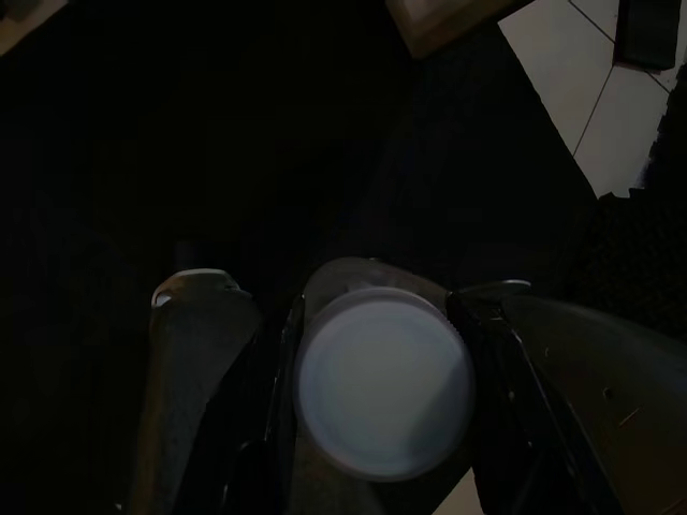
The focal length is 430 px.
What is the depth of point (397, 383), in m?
0.085
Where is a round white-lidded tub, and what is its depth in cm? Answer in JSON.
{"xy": [384, 385], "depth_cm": 8.5}
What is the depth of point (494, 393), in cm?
7.8
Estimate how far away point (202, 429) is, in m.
0.071
